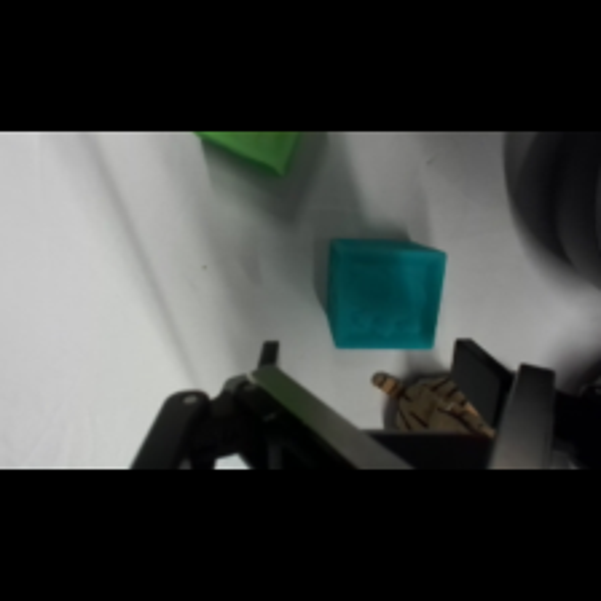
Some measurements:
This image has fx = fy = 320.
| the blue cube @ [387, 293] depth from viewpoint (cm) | 17.2 |
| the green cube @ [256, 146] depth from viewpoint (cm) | 15.2 |
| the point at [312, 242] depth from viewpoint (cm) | 21.4 |
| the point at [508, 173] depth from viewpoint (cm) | 20.5 |
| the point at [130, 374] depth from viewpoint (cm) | 23.6 |
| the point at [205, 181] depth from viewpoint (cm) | 20.4 |
